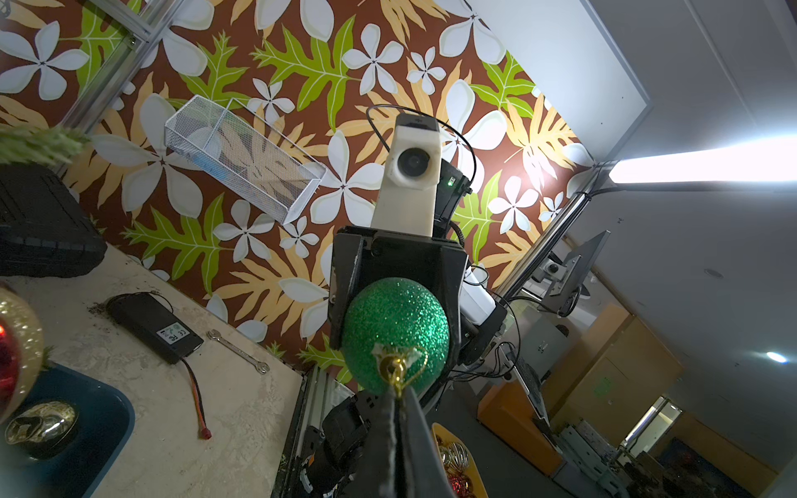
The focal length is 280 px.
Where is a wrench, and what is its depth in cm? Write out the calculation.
Pixel: (214, 334)
Edge pixels: (209, 331), (268, 371)
Size in the image = sqrt((268 - 209)^2 + (371 - 331)^2) = 71 px
True size ≈ 15.2 cm
Depth = focal length * true size / size in the image = 280 * 15.2 / 71 = 59.9 cm
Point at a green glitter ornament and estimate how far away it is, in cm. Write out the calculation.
Pixel: (397, 320)
Edge pixels: (342, 336), (448, 336)
Size in the image = 448 - 342 = 106 px
True size ≈ 5.2 cm
Depth = focal length * true size / size in the image = 280 * 5.2 / 106 = 13.7 cm
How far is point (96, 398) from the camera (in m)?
0.33
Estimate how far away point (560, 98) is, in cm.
78.1
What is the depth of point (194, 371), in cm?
50.7
